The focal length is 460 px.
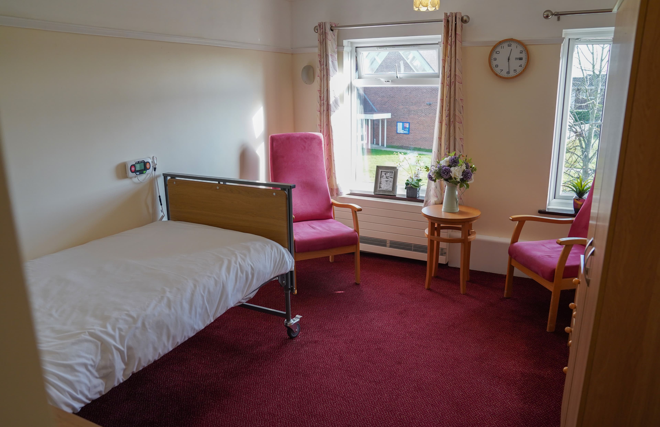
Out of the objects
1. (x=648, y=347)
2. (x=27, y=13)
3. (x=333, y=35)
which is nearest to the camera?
(x=648, y=347)

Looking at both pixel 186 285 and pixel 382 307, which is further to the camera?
pixel 382 307

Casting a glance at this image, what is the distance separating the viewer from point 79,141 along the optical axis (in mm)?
2539

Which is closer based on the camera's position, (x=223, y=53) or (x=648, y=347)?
(x=648, y=347)

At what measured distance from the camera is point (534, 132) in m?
3.45

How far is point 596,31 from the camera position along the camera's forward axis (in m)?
3.20

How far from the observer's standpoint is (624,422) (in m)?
1.23

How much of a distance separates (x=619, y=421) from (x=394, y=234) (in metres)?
2.81

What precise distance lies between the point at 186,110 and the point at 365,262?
1.95 metres

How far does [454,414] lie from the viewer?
2102 mm

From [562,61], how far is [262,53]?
238cm

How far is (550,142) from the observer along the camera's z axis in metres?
3.42

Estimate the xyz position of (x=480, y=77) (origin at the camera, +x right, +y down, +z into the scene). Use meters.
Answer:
(1.17, -1.06, 3.54)

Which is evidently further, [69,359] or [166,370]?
[166,370]

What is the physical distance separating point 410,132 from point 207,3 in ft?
6.47

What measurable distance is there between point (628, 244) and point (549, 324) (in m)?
1.88

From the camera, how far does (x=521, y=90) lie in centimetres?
343

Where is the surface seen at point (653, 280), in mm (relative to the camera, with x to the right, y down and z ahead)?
(797, 166, 1124)

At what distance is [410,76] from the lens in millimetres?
3977

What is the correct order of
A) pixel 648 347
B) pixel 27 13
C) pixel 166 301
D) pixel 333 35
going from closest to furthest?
pixel 648 347
pixel 166 301
pixel 27 13
pixel 333 35

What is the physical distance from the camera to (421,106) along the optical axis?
4.01 m

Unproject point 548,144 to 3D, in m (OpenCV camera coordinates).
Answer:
(1.64, -0.52, 3.43)

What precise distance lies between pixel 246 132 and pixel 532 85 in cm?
227
